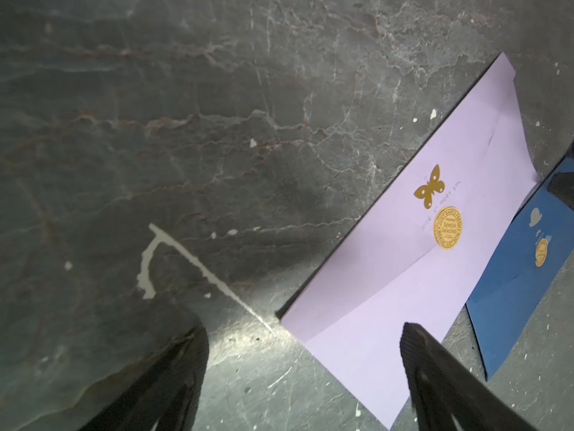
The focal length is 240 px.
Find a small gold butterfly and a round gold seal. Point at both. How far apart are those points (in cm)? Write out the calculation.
Small gold butterfly: pixel (436, 186), depth: about 15.2 cm
Round gold seal: pixel (448, 220), depth: about 16.2 cm
Offset in the image plane: about 2.5 cm
Depth offset = 16.2 - 15.2 = 1.0 cm
Distance = sqrt(offset in the image plane^2 + depth offset^2) = sqrt(2.5^2 + 1.0^2) = 2.7 cm
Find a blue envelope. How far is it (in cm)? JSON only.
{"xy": [547, 229], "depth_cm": 23.4}
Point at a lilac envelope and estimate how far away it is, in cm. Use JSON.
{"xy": [390, 279], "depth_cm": 14.2}
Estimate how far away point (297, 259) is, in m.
0.112
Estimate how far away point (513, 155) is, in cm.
19.2
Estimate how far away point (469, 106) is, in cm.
15.9
